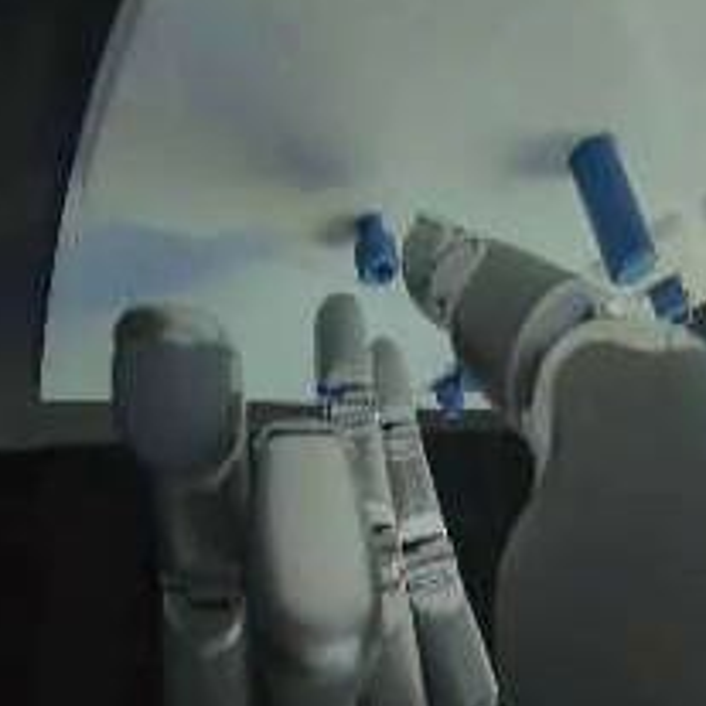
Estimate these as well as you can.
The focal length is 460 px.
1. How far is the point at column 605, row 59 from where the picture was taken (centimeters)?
Roughly 11.3 cm
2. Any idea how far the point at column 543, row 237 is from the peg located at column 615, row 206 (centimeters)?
Roughly 6.7 cm
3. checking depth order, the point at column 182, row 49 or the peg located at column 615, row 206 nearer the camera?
The point at column 182, row 49
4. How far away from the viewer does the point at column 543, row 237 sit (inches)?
Roughly 7.2 in
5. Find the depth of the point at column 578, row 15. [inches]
Roughly 4.0 in
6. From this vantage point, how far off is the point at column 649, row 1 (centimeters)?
Roughly 9.7 cm
